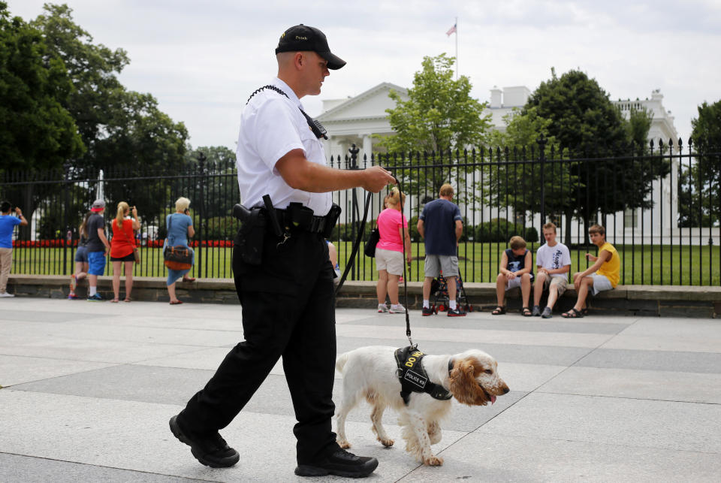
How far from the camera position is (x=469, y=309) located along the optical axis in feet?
33.6

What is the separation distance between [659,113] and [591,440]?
166 ft

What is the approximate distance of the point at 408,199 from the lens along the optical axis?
32688mm

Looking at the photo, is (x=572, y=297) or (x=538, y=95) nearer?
(x=572, y=297)

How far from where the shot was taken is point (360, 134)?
2201 inches

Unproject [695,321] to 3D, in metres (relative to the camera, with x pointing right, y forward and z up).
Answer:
(4.41, 8.84, -1.06)

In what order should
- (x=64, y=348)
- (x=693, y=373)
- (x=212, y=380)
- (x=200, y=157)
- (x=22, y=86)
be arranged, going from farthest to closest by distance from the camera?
1. (x=22, y=86)
2. (x=200, y=157)
3. (x=64, y=348)
4. (x=693, y=373)
5. (x=212, y=380)

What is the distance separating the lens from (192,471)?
3068mm

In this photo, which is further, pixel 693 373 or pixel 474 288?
pixel 474 288

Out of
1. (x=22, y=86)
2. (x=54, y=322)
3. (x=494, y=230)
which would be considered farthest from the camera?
(x=22, y=86)

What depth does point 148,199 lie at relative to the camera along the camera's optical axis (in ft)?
44.8

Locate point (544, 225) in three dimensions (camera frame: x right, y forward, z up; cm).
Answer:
(269, 980, 23)

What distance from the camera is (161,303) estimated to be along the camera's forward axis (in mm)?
11648

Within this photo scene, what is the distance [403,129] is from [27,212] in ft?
57.0

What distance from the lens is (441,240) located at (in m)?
9.65

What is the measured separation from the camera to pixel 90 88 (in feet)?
150

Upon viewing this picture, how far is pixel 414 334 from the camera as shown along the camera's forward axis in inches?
306

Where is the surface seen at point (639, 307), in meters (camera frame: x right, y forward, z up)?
(3.91, 9.41, -0.93)

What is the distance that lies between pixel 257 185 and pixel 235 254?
0.31m

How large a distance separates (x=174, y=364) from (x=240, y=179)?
3282 millimetres

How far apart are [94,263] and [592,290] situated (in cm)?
822

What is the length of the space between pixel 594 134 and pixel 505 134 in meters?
4.24

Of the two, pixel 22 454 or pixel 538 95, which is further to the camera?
pixel 538 95
